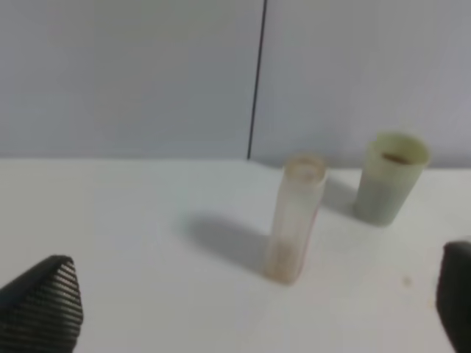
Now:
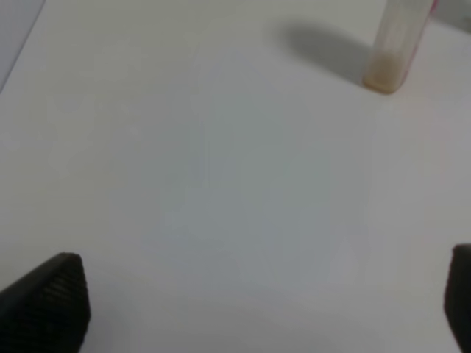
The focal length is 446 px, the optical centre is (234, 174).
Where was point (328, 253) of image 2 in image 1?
out of view
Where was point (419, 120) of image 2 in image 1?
[303, 332]
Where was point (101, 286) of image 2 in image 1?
out of view
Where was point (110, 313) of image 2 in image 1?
out of view
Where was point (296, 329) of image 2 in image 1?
out of view
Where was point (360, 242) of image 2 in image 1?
out of view
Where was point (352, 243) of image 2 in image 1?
out of view
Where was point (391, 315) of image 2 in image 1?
out of view
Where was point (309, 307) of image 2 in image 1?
out of view
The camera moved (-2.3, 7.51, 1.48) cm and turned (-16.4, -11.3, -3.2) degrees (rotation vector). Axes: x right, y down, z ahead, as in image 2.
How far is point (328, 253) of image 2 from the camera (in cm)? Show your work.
Match in image 1: out of view, so can't triangulate
Depth by eye ≈ 30.2 cm
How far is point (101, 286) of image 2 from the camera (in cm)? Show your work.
Match in image 1: out of view, so can't triangulate
Depth by eye ≈ 28.5 cm
